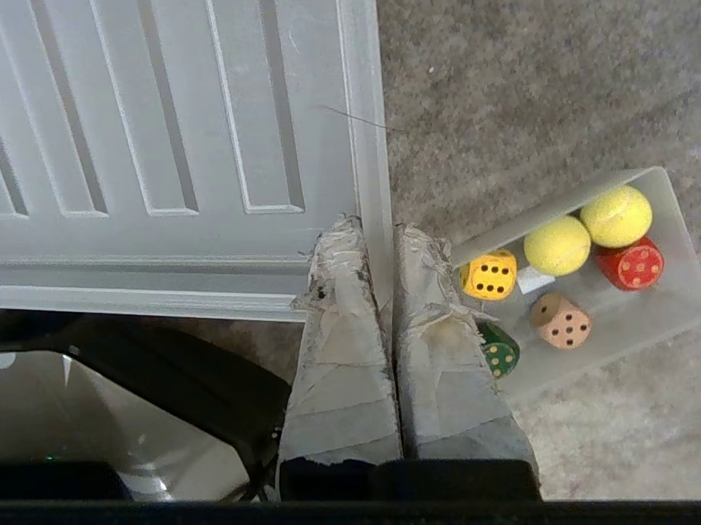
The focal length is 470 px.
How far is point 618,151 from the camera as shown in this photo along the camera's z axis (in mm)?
531

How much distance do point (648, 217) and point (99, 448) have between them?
0.552 metres

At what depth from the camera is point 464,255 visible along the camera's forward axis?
51.0 cm

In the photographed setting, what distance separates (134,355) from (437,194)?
35.9 cm

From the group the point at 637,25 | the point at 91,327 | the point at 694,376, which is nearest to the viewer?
the point at 91,327

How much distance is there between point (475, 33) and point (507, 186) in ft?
0.551

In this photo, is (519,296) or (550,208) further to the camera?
(519,296)

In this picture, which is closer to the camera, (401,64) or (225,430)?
(225,430)

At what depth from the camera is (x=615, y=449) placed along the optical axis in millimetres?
645

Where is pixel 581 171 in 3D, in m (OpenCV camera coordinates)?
(0.261, -0.103, 0.538)

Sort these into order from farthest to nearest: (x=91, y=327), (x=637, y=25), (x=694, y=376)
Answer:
(x=694, y=376) > (x=637, y=25) > (x=91, y=327)

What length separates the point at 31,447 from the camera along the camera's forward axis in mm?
355

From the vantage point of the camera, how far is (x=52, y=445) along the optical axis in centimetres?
35.4

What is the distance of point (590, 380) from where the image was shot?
0.614 meters

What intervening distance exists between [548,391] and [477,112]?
14.50 inches

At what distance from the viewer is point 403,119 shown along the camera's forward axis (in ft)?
1.721

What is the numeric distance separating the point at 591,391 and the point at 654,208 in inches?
10.18

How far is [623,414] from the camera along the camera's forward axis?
628mm

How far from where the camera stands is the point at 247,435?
395 mm

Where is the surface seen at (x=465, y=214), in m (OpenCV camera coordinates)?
(0.133, -0.055, 0.553)

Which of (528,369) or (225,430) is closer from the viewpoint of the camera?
(225,430)

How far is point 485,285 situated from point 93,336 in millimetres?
385

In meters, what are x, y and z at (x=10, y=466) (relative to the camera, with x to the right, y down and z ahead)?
(-0.269, 0.162, 0.361)
